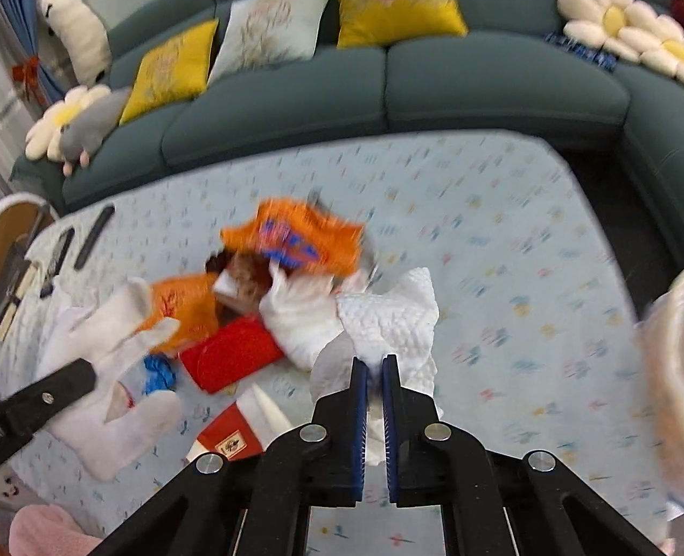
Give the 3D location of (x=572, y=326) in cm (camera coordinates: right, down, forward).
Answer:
(20.3, 4.3, 24.4)

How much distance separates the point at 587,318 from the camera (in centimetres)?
24.4

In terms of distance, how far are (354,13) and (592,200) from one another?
1.023 m

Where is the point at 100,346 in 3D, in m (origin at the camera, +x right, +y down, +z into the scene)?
(-0.135, 0.036, 0.148)

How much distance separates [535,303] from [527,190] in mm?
161

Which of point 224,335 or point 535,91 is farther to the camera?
point 535,91

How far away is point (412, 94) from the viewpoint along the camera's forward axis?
0.727m

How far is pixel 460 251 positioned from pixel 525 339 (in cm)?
11.1

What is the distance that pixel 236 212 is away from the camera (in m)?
0.443

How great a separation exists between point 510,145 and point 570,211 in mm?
145

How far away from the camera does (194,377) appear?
0.918ft

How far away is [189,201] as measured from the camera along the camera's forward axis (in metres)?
0.492

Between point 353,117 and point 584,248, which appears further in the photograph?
point 353,117

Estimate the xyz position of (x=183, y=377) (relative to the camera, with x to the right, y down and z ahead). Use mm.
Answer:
(-165, 100, 306)

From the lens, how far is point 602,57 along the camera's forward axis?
2.117ft

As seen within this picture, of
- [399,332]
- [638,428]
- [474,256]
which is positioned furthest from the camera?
[474,256]

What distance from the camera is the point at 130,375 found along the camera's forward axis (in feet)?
1.064

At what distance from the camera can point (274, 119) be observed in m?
0.819

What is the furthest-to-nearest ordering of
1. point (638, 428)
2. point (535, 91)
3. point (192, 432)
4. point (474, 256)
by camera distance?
point (535, 91) > point (474, 256) > point (192, 432) > point (638, 428)

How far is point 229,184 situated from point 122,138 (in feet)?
2.993

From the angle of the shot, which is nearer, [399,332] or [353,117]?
[399,332]

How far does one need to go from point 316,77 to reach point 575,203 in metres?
0.772

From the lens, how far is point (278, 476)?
6.4 cm
